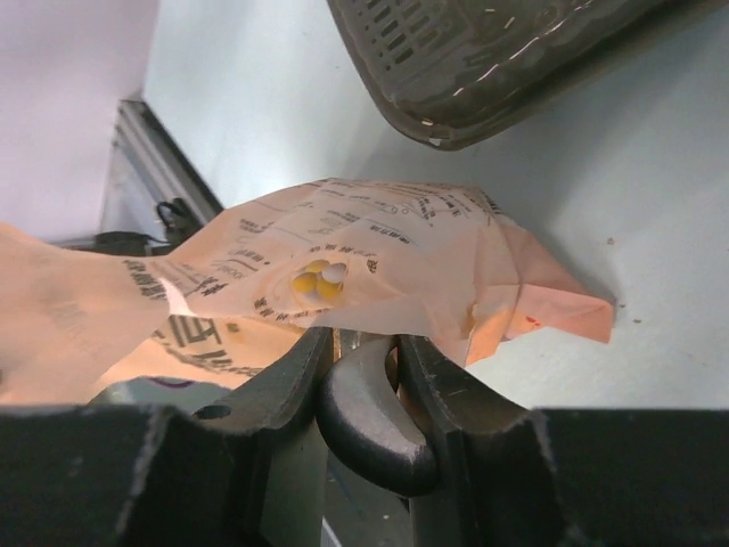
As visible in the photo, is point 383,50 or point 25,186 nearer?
point 383,50

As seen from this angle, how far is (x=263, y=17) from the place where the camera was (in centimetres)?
43.1

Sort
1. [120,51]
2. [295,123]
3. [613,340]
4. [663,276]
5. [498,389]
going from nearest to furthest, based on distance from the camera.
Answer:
1. [663,276]
2. [613,340]
3. [498,389]
4. [295,123]
5. [120,51]

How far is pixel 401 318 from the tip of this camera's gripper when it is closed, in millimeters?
12

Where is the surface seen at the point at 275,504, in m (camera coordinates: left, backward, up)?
(0.013, -0.062, -0.032)

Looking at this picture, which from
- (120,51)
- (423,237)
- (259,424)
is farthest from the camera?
(120,51)

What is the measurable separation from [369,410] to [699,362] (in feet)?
0.774

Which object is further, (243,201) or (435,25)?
(243,201)

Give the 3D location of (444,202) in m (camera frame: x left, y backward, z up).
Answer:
(-0.039, -0.231, 0.038)

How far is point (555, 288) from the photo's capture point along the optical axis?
252 mm

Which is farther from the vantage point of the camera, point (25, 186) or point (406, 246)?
point (25, 186)

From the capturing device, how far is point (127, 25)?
1.950 feet

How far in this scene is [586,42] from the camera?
0.191m

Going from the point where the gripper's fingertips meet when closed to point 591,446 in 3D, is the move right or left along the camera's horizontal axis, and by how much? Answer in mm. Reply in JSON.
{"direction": "right", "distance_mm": 17}

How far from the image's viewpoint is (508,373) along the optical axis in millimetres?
320

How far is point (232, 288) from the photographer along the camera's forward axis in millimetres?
173

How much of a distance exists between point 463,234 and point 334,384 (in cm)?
13.2

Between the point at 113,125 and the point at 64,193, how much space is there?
0.142 m

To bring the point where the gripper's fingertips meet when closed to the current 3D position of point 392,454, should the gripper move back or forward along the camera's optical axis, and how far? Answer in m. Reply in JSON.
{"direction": "back", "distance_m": 0.067}

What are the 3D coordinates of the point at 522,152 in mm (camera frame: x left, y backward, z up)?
(-99, -288, 81)

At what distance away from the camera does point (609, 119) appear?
0.825 ft

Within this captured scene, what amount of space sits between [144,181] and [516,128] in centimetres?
56.2

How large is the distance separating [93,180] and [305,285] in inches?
29.00

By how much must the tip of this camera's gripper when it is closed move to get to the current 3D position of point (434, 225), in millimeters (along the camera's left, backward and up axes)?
(-31, -58, 41)

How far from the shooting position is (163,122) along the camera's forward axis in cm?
59.3

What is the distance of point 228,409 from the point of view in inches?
2.94

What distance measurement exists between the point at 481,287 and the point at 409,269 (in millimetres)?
56
